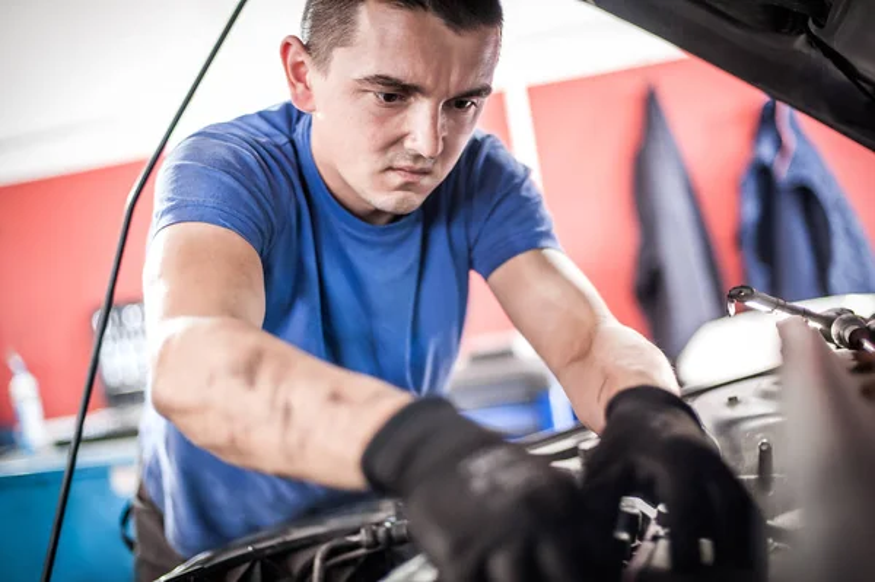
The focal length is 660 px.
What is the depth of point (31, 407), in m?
1.385
